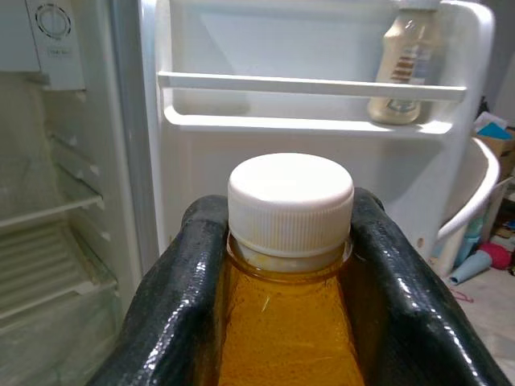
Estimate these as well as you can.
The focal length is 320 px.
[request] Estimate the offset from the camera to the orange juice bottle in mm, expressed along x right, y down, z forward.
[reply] 7, 34, 74
